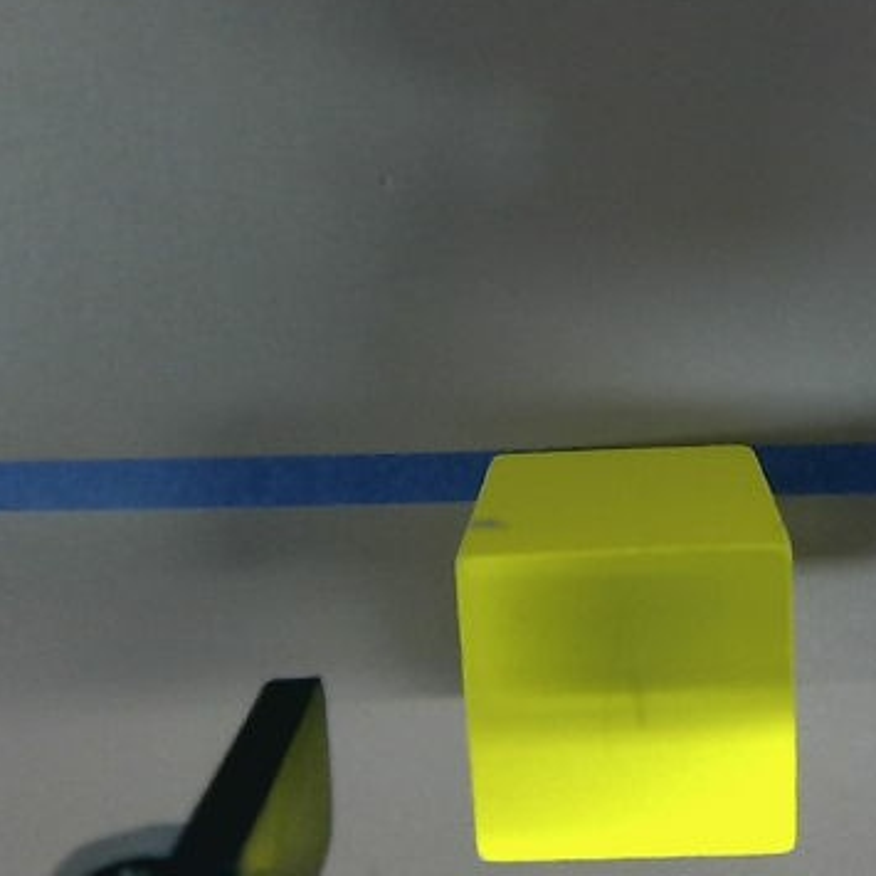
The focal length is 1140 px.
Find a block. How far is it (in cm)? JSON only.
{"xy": [625, 578], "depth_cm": 16.7}
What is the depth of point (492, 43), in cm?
20.4
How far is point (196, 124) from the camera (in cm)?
20.7
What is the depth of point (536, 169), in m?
0.207
